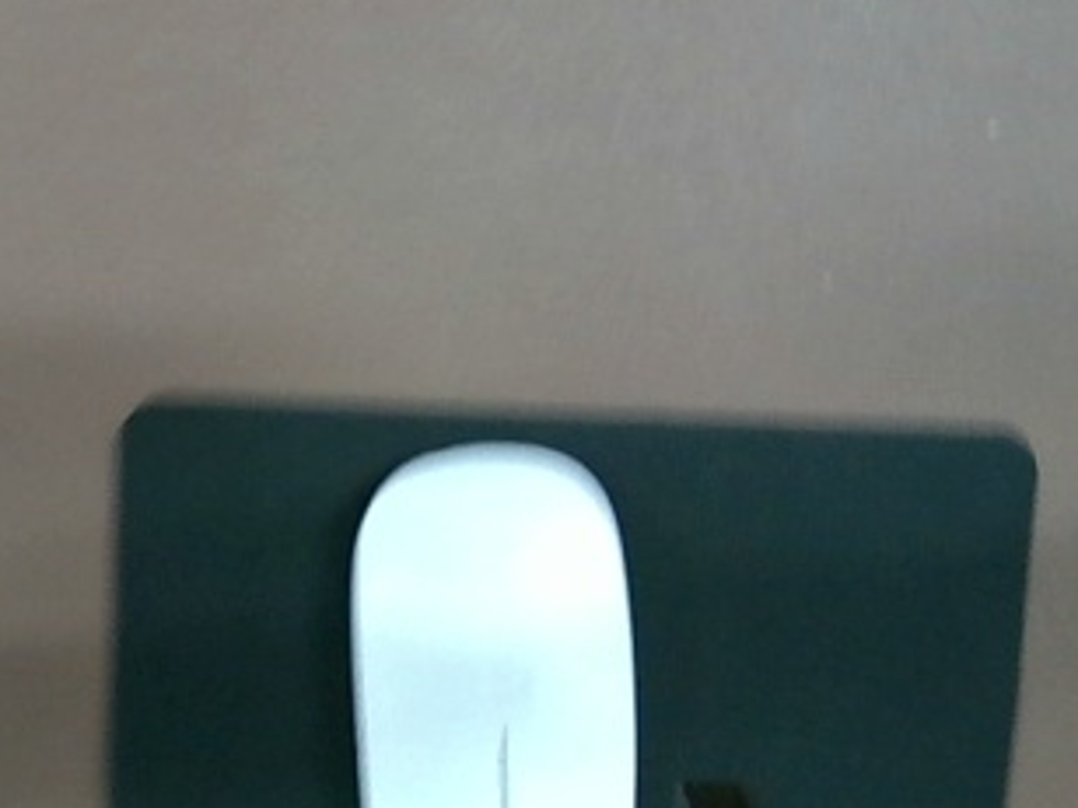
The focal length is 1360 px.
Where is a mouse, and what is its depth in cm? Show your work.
Pixel: (488, 753)
Edge pixels: (355, 711), (635, 711)
Size in pixels = 635 - 355 = 280 px
Actual size: about 6.0 cm
Depth = focal length * actual size / size in pixels = 1360 * 6.0 / 280 = 29.1 cm
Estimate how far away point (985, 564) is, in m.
0.310
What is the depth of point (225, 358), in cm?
29.5
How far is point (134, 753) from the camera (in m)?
0.300
